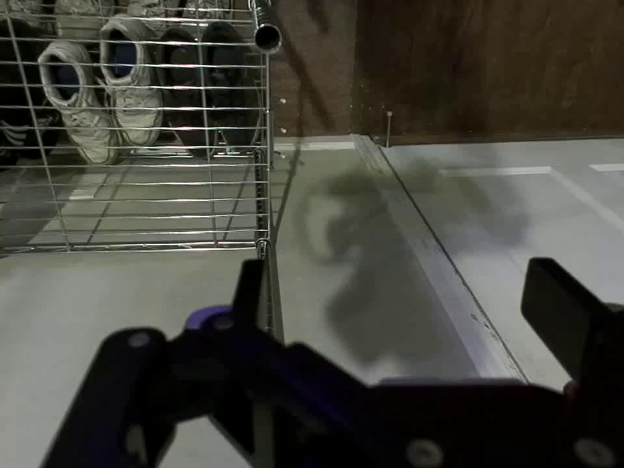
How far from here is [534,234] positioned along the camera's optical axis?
1.702 ft

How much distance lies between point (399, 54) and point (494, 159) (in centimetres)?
19.9

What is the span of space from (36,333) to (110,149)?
25.4 cm

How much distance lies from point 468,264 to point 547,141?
0.38 meters

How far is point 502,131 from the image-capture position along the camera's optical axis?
0.74 meters

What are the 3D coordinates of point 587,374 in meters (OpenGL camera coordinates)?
(0.053, -0.027, -0.091)

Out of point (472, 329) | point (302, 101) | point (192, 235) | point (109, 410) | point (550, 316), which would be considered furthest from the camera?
point (302, 101)

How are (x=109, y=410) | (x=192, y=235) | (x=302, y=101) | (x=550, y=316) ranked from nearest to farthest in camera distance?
(x=109, y=410), (x=550, y=316), (x=192, y=235), (x=302, y=101)

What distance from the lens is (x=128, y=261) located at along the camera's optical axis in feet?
1.51

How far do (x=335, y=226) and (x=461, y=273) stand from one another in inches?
5.61

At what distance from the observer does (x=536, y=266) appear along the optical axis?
15.3 centimetres

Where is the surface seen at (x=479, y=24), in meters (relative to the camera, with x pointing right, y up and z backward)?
(0.229, 0.288, -0.657)

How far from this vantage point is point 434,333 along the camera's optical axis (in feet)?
1.28

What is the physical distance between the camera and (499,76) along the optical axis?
69.5 cm

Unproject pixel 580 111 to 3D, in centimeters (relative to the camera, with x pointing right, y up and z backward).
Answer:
(41.2, 18.8, -73.5)

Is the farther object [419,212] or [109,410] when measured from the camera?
[419,212]

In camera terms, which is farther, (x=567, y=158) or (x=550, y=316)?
(x=567, y=158)

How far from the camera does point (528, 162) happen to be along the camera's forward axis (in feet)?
2.20

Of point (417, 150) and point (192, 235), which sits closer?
point (192, 235)

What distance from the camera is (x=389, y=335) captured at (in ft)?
1.27

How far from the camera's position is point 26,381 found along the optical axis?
33.9 cm

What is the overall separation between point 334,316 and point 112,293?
19.7 centimetres
